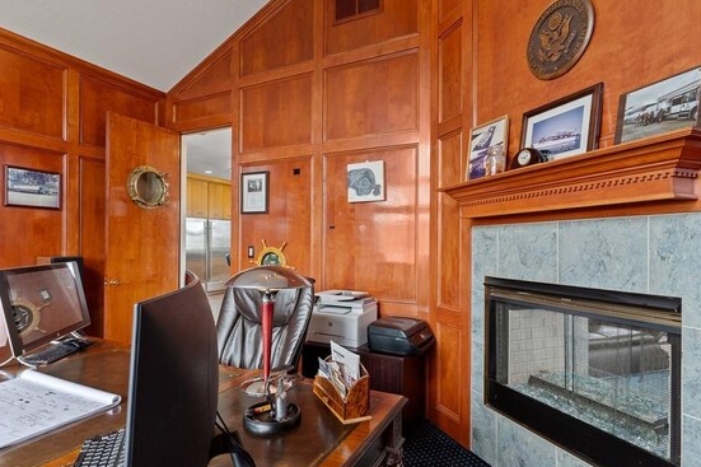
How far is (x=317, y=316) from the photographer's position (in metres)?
2.84

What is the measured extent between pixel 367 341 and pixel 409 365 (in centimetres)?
36

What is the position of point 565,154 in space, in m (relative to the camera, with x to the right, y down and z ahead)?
(0.96, -0.35, 1.83)

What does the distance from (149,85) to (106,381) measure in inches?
143

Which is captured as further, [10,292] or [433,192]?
[433,192]

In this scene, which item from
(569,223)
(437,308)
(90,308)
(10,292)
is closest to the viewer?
(10,292)

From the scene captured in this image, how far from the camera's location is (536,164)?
1.79 m

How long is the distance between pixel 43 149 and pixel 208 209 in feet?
12.7

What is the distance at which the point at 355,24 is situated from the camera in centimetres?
336

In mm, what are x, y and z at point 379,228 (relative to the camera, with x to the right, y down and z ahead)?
(229, -39, 3190)

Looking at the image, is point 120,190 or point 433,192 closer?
point 433,192

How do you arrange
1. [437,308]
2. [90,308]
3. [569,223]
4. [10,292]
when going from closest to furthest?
1. [10,292]
2. [569,223]
3. [437,308]
4. [90,308]

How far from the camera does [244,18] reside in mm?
3816

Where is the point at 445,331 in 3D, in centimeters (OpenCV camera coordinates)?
(65, 68, 276)

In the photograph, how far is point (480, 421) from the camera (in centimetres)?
235

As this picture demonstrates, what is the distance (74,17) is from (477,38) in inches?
122

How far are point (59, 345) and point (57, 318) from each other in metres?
0.24

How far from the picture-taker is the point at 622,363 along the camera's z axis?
1731mm

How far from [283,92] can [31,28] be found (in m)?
2.02

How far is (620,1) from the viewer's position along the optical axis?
5.55 feet

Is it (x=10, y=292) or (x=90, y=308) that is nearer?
(x=10, y=292)

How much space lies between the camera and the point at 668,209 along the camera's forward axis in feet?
4.90

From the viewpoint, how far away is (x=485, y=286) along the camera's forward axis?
7.74ft
